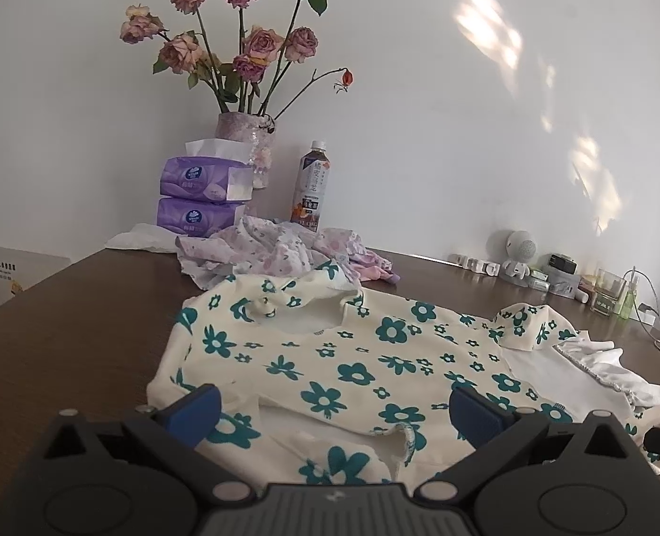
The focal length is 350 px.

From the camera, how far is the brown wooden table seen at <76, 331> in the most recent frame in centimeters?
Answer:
around 23 centimeters
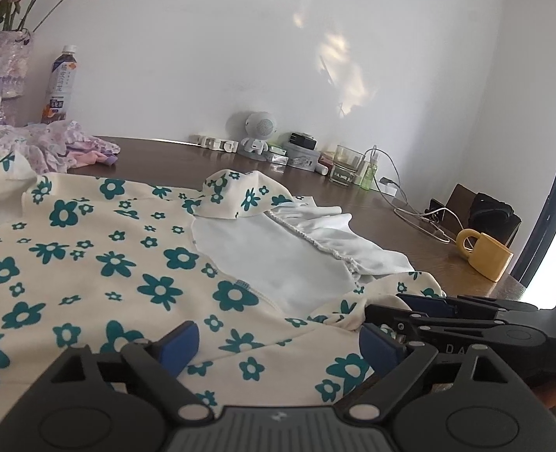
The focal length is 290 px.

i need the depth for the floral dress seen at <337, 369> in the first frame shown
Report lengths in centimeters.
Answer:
around 26 centimeters
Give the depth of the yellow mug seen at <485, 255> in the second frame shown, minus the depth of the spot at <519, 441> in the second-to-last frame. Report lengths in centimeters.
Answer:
45 centimeters
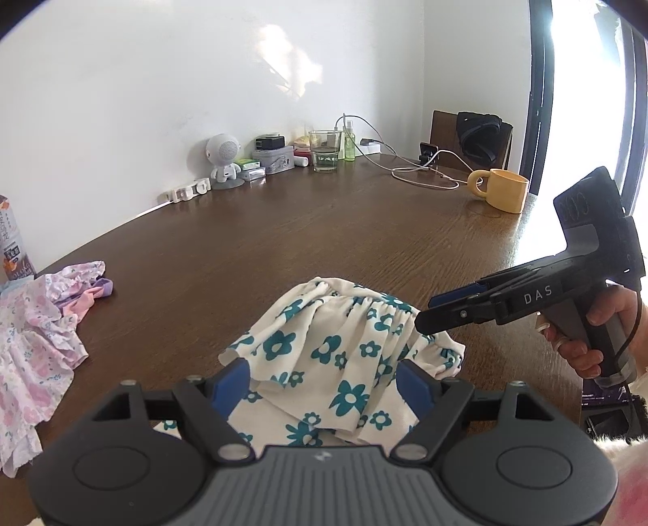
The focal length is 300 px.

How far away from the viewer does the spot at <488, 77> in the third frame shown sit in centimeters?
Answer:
around 105 centimeters
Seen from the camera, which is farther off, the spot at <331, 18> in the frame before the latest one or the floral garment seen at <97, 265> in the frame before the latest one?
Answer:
the spot at <331, 18> in the frame before the latest one
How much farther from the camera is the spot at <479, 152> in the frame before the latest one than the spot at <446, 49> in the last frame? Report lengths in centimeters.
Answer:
26 centimeters
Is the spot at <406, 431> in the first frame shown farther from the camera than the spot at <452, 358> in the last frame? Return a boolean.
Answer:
false
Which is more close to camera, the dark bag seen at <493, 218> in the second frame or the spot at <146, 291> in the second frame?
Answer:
the spot at <146, 291> in the second frame
